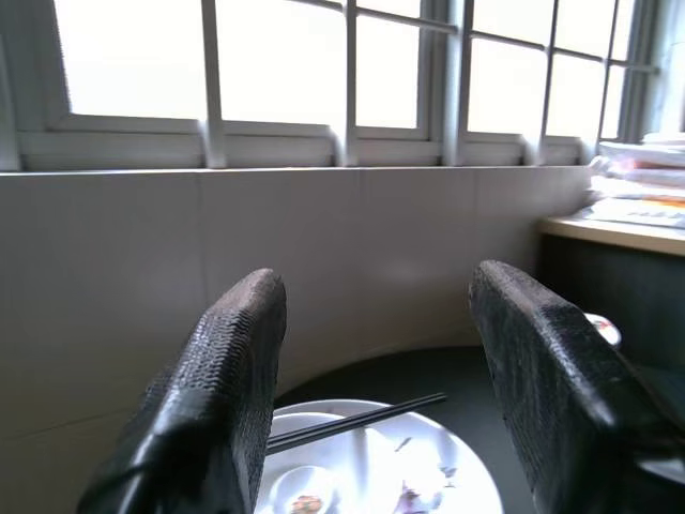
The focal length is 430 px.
* **depth at the chopsticks near 354,419:** 0.338 m.
* **the surface at 226,361-the surface at 203,248 closer to camera:** The surface at 226,361.
* **viewer distance to the surface at 116,190:** 0.397 m.
* **distance from camera to the surface at 55,95:** 0.432 m.
* **the surface at 195,119/the surface at 522,369 closer to camera:** The surface at 522,369.
* **the surface at 539,471 distance from lens:** 0.070 m.
